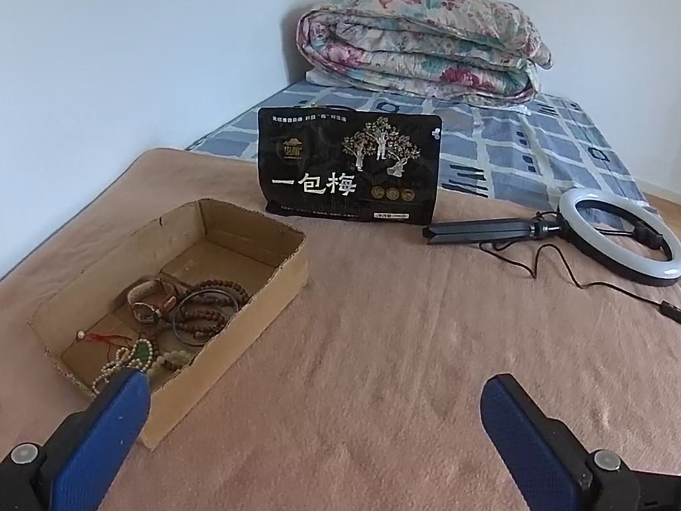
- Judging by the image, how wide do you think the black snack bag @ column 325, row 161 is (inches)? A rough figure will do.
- 6 inches
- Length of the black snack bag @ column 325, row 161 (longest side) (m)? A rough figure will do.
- 0.23 meters
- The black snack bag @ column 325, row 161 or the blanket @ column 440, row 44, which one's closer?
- the black snack bag
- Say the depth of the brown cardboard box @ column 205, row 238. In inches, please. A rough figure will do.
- 20 inches
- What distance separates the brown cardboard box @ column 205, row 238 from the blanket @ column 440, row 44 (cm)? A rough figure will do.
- 89 centimeters
